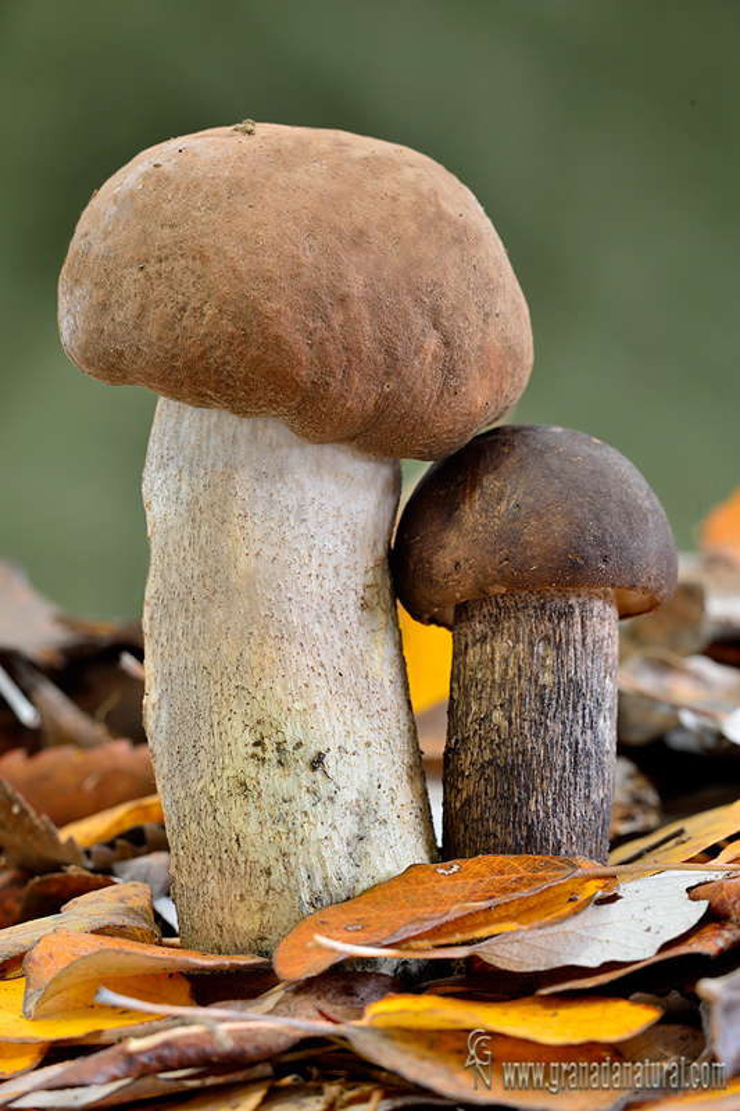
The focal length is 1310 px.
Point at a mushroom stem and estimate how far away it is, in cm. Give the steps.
Position in the image: (274, 675)
Endpoints: (253, 421), (270, 950)
Size in pixels = √((270 - 253)² + (950 - 421)²) = 529 px
Physical size ≈ 9.8 cm
Depth = focal length × physical size / size in pixels = 1310 × 9.8 / 529 = 24.3 cm
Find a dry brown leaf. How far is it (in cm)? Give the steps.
Position in the image: (417, 906)
Endpoints: (275, 953), (589, 861)
Size in pixels = √((589 - 275)² + (953 - 861)²) = 327 px
Physical size ≈ 5.4 cm
Depth = focal length × physical size / size in pixels = 1310 × 5.4 / 327 = 21.6 cm
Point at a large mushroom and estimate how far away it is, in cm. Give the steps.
Position in the image: (288, 483)
Endpoints: (265, 950), (293, 128)
Size in pixels = √((293 - 265)² + (950 - 128)²) = 822 px
Physical size ≈ 14.9 cm
Depth = focal length × physical size / size in pixels = 1310 × 14.9 / 822 = 23.7 cm
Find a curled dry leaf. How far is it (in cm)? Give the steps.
Position in the image: (228, 1033)
Endpoints: (0, 1095), (394, 983)
Size in pixels = √((394 - 0)² + (1095 - 983)²) = 410 px
Physical size ≈ 5.7 cm
Depth = focal length × physical size / size in pixels = 1310 × 5.7 / 410 = 18.2 cm
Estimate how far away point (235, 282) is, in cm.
21.4
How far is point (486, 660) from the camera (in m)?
0.25
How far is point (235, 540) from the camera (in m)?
0.24
